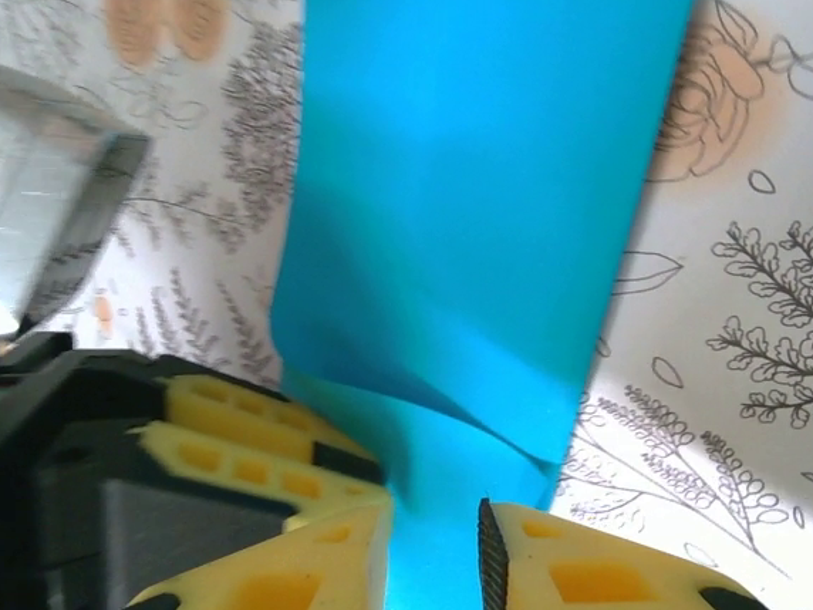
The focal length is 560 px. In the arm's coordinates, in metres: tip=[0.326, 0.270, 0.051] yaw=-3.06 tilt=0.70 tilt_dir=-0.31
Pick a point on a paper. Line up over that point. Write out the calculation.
Paper: at (483, 189)
Going straight down, the gripper lands at: (541, 447)
Error right in the image ≈ -0.014 m
Error up in the image ≈ 0.056 m
Image right, in the arm's axes = (cos(yaw), sin(yaw)) = (cos(-3.06), sin(-3.06)) = (-0.997, -0.082)
Image up, in the arm's axes = (-sin(yaw), cos(yaw)) = (0.082, -0.997)
Move = error right × image right + error up × image up = -0.014 × (-0.997, -0.082) + 0.056 × (0.082, -0.997) = (0.019, -0.055) m
Goal = tip + move = (0.326, 0.270) + (0.019, -0.055) = (0.345, 0.215) m
Distance to move = √(0.019² + (-0.055)²) = 0.058 m
Lined up already (within 0.02 m)? 0.058 ≥ 0.02, so no
